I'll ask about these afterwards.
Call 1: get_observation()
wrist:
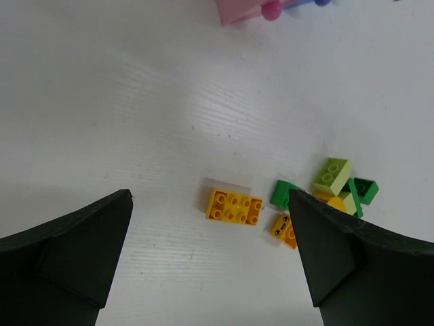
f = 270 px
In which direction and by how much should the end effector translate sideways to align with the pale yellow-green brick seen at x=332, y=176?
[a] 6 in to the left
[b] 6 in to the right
b
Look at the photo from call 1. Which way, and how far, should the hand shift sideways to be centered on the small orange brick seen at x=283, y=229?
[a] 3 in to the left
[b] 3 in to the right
b
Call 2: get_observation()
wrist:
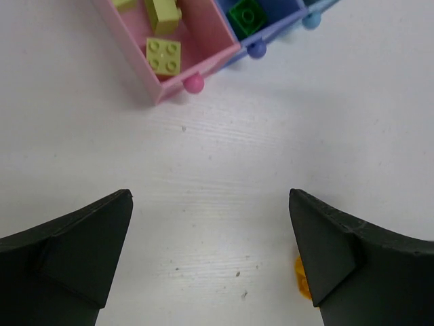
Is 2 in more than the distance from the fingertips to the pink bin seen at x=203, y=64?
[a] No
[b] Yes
a
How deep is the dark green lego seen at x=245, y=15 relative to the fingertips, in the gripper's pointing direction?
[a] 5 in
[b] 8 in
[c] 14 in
b
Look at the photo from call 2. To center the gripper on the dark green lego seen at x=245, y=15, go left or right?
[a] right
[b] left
a
